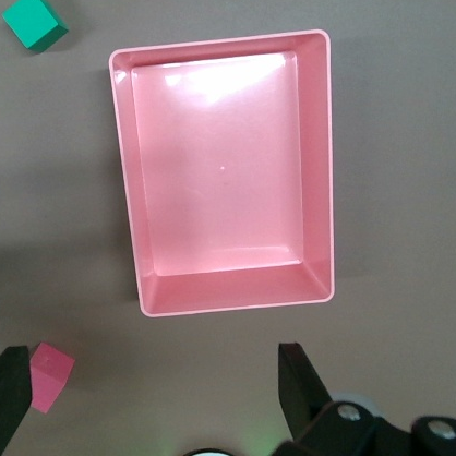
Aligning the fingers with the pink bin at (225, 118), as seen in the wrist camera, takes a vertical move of 0.116 m up.
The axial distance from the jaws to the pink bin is 0.420 m.
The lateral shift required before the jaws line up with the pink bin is 0.072 m right.
